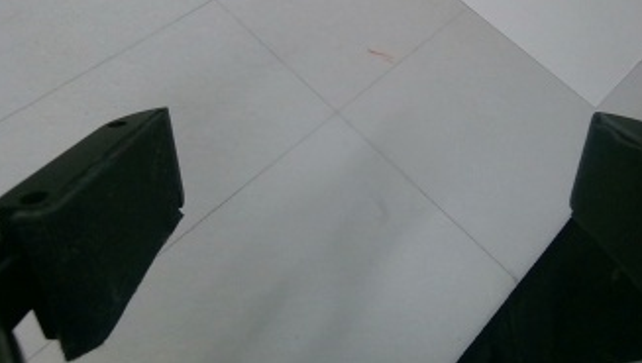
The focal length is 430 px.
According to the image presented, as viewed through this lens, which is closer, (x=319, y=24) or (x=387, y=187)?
(x=387, y=187)

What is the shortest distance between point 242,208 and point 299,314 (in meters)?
0.048

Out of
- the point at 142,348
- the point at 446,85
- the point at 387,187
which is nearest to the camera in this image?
the point at 142,348

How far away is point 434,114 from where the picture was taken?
0.659ft

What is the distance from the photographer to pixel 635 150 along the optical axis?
0.069 m

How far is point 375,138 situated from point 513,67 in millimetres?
87

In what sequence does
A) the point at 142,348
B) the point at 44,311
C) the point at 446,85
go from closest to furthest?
the point at 44,311 < the point at 142,348 < the point at 446,85

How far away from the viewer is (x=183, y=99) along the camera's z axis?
198 millimetres

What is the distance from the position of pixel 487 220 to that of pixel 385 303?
5.8 cm

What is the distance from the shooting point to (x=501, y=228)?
0.180 m

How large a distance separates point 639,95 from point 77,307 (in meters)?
0.257

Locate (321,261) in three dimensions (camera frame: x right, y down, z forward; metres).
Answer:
(0.000, 0.032, 0.172)

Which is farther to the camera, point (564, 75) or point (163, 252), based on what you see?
point (564, 75)

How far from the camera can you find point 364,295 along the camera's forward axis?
0.168 m

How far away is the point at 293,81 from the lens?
0.204 m

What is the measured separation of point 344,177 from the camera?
186 millimetres

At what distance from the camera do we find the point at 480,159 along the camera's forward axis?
0.631 ft

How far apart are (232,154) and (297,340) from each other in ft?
0.268

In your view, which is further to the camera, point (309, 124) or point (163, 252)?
point (309, 124)

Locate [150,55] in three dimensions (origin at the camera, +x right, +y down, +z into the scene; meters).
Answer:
(-0.081, -0.060, 0.206)

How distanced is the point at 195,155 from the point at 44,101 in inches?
2.87

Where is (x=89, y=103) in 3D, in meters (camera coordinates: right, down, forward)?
(-0.103, -0.035, 0.195)

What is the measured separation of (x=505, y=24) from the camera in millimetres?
225
